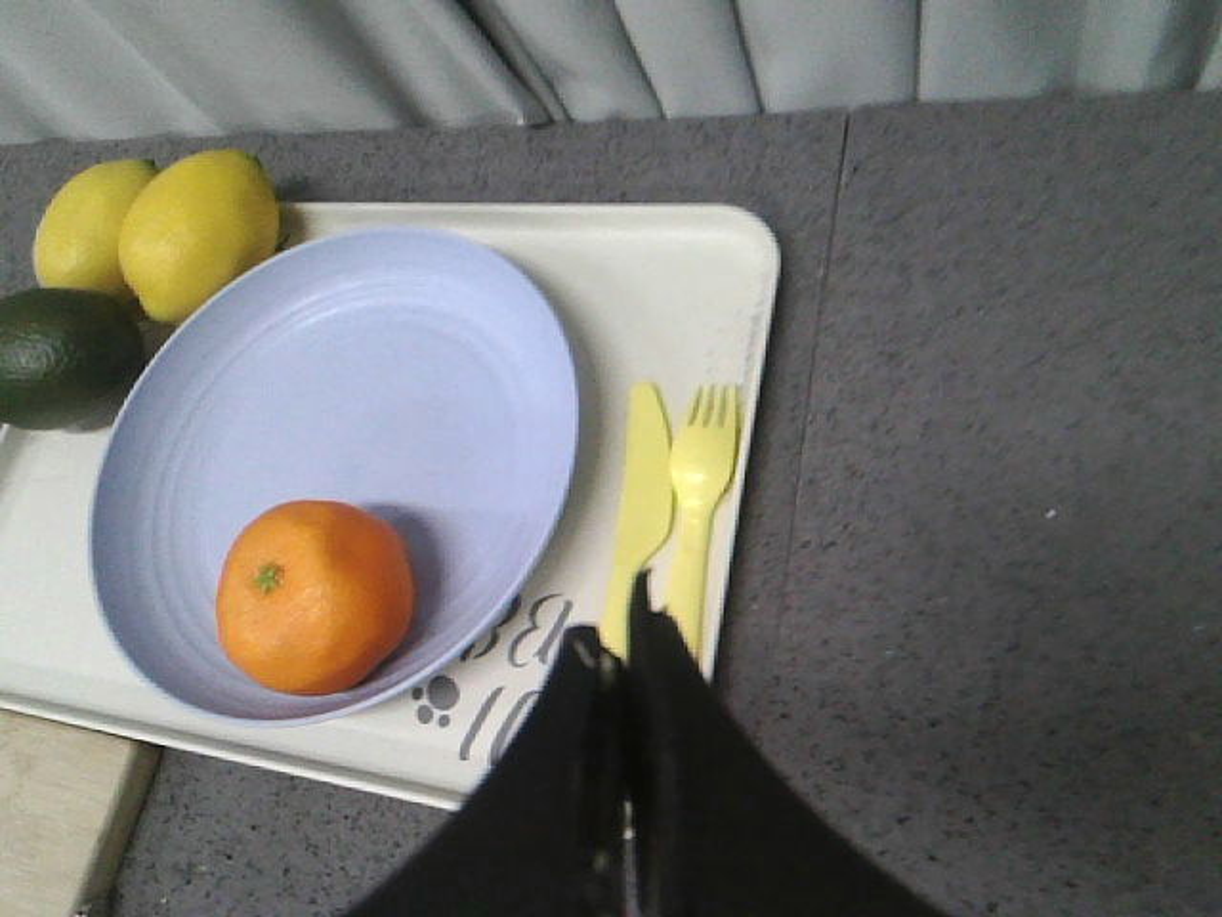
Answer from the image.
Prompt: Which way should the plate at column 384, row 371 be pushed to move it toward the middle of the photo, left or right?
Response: right

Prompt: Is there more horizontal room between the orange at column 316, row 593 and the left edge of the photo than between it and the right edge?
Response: no

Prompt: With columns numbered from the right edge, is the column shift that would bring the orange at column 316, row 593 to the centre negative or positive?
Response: negative

